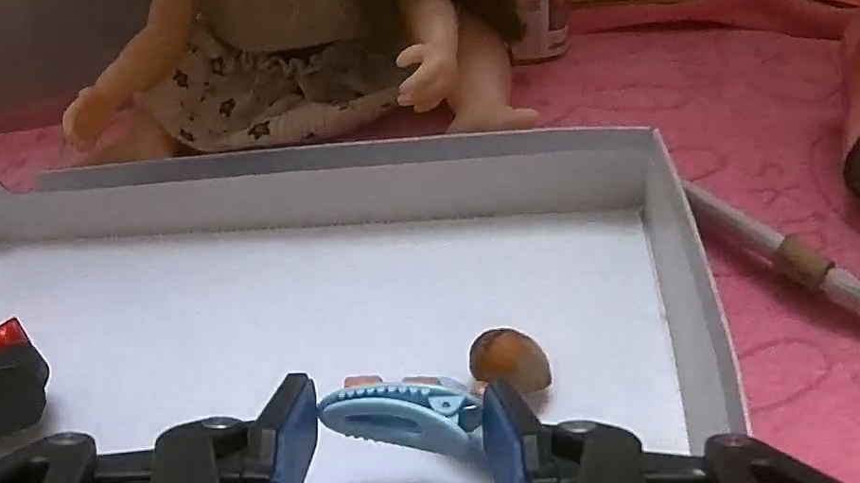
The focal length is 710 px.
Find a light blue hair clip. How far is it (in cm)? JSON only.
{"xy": [434, 416], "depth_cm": 13.7}
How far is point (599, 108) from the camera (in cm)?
30.5
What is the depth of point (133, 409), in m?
0.214
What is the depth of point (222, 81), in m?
0.337
